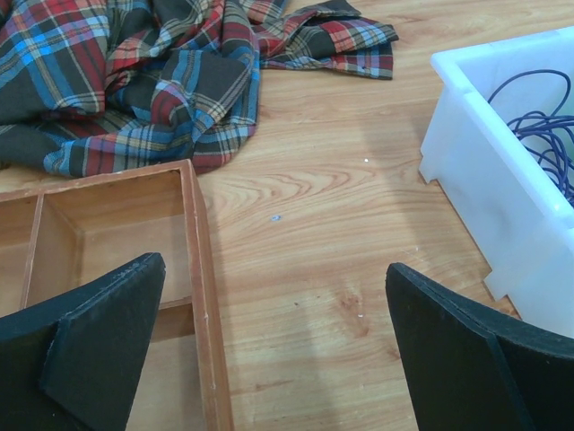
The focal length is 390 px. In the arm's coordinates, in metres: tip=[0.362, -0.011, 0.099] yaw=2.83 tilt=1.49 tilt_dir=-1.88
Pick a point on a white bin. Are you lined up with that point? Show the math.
White bin: pixel (561, 277)
Going straight down, the gripper lands at: (286, 341)
Gap right in the image: about 0.127 m
Gap up in the image: about 0.008 m
Image right, in the arm's axes = (cos(yaw), sin(yaw)) = (cos(2.83), sin(2.83)) = (-0.952, 0.307)
Image up, in the arm's axes = (-sin(yaw), cos(yaw)) = (-0.307, -0.952)
Move = gap right * image right + gap up * image up = 0.127 * (-0.952, 0.307) + 0.008 * (-0.307, -0.952) = (-0.123, 0.031) m
Goal = tip + move = (0.362, -0.011) + (-0.123, 0.031) = (0.239, 0.020) m
Distance to move = sqrt((-0.123)^2 + 0.031^2) = 0.127 m
Lined up (within 0.02 m)? 0.127 >= 0.02, so no
